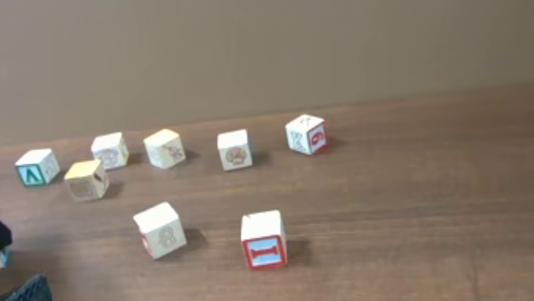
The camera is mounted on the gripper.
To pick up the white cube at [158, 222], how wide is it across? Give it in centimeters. 3
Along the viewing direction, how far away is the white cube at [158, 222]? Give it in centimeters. 41
